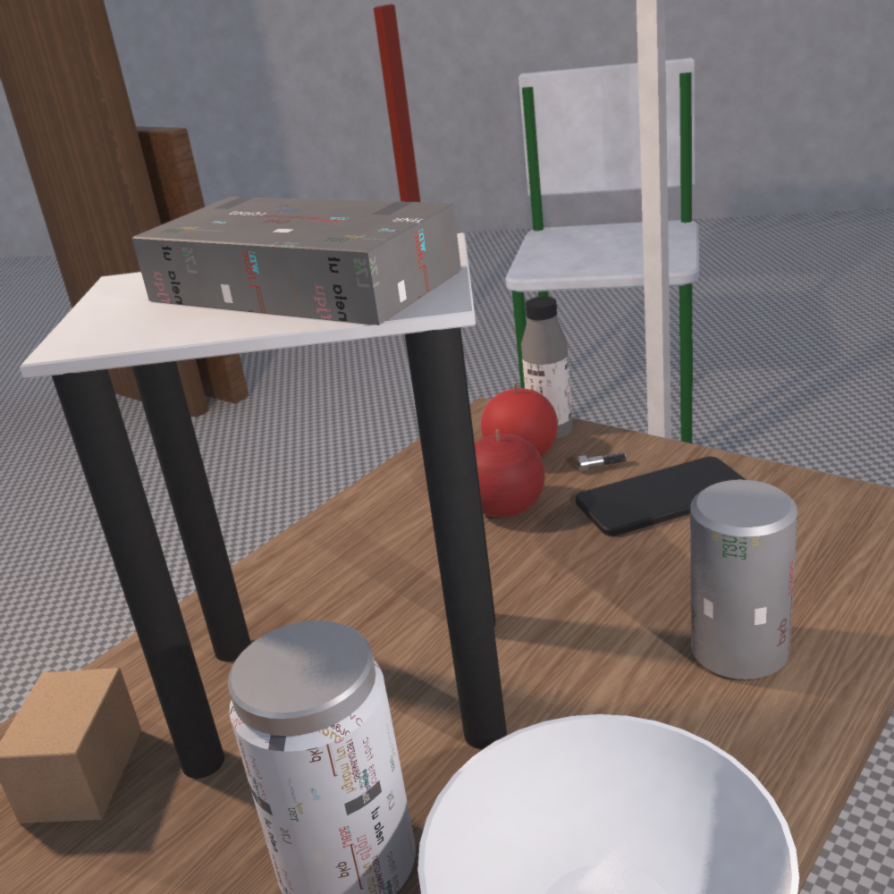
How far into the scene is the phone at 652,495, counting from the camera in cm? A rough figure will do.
87cm.
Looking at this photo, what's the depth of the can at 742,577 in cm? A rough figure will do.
63cm.
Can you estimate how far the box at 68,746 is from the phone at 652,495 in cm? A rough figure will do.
51cm.
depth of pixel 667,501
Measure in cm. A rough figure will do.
86cm.
